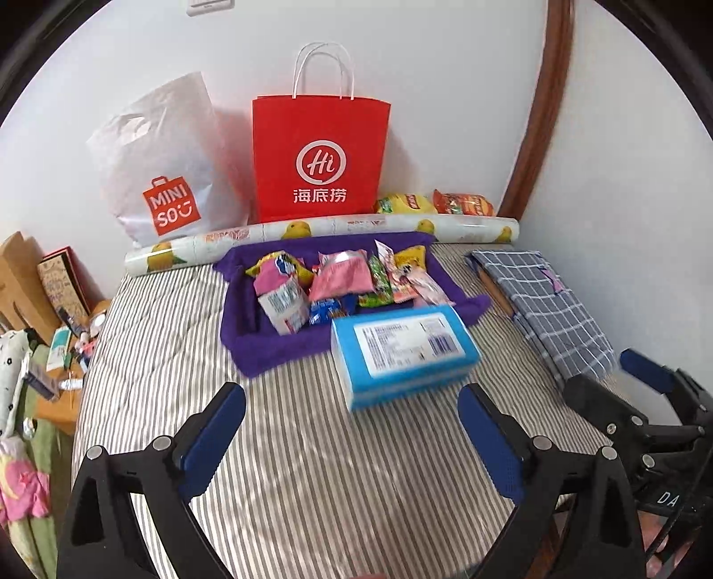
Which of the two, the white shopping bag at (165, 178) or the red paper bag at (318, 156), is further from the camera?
That's the red paper bag.
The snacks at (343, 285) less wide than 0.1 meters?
yes
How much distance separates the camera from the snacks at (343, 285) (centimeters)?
The snacks at (343, 285) sits about 35.5 centimeters away.
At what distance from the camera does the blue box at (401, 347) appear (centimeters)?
About 28.2 centimeters.
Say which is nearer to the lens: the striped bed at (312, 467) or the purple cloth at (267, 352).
That would be the striped bed.
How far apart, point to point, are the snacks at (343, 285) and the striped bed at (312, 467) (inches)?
It's about 8.8 inches.
